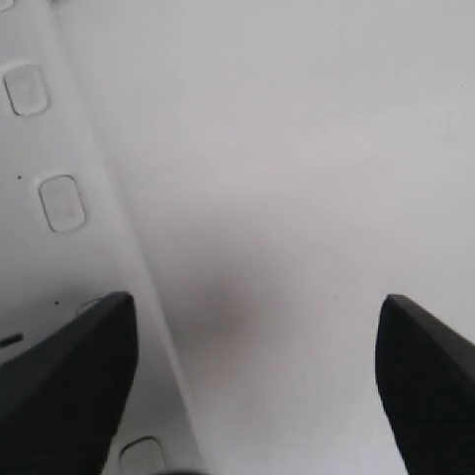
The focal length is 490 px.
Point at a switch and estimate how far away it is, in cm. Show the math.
Location: (22, 81)
Endpoints: (8, 94), (43, 85)
Apparent span = sqrt((43 - 8)^2 + (94 - 85)^2) = 36 px
True span: about 1.1 cm
Distance = focal length * true span / apparent span = 490 * 1.1 / 36 = 15.0 cm
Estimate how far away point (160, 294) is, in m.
0.174
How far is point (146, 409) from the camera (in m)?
0.138
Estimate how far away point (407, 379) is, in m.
0.092
